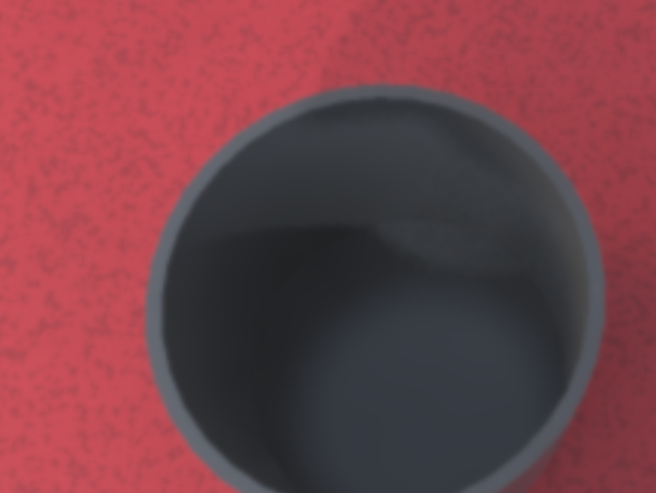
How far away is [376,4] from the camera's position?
1.040 feet

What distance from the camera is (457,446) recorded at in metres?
0.274

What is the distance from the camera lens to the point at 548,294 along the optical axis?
27.5 cm

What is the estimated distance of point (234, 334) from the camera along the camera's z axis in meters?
0.267

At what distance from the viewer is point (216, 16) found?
1.059 ft

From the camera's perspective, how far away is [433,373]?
280 mm
